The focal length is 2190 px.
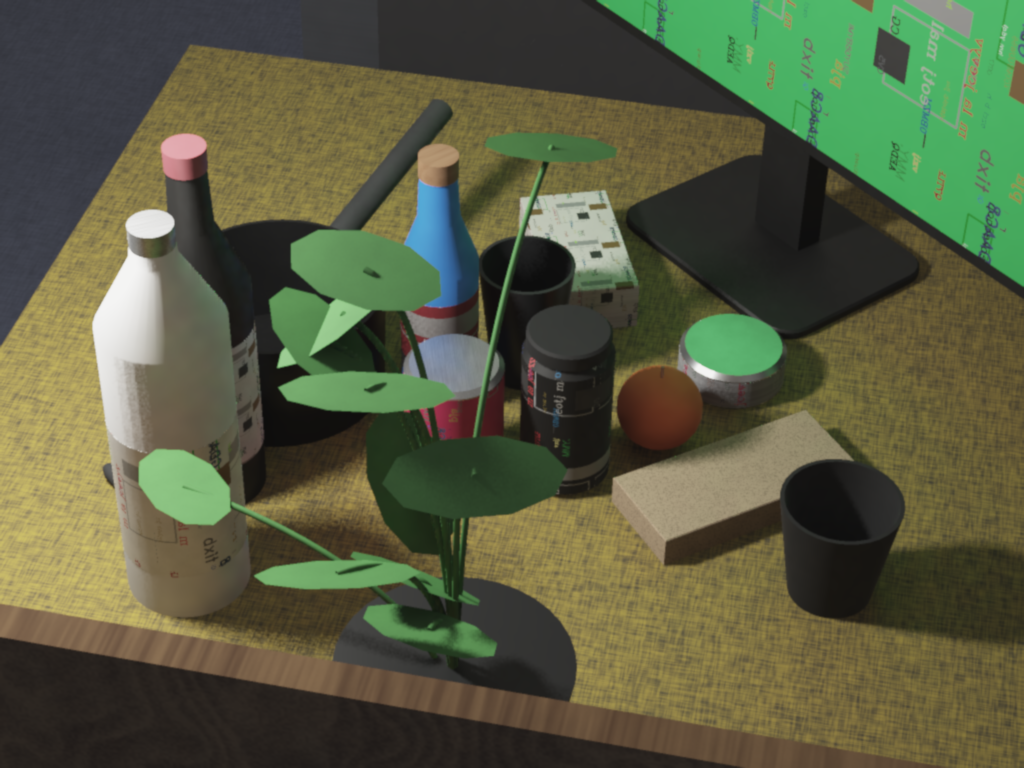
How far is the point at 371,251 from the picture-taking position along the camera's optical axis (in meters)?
1.190

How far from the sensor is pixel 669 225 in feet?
6.221

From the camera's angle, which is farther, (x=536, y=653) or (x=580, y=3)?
(x=580, y=3)

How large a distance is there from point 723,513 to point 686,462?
60mm

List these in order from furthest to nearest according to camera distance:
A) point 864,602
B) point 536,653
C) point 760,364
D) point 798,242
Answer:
point 798,242 → point 760,364 → point 864,602 → point 536,653

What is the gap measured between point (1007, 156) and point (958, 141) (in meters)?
0.049

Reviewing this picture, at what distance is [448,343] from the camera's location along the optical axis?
1.610 m

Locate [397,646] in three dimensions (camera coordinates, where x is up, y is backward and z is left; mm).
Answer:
(-161, -1345, 70)

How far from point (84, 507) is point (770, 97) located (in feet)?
2.128

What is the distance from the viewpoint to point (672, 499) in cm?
160.9

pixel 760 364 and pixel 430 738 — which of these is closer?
pixel 430 738

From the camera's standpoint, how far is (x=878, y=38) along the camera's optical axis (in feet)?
5.470

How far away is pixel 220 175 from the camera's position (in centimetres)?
196.1

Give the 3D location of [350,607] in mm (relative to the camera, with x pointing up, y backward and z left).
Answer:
(-159, -1555, 115)

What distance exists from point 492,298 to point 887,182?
32.7 cm

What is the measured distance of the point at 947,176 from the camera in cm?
166.4

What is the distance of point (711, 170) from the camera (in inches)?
77.21

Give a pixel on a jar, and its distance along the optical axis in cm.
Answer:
(569, 391), 157.4 cm
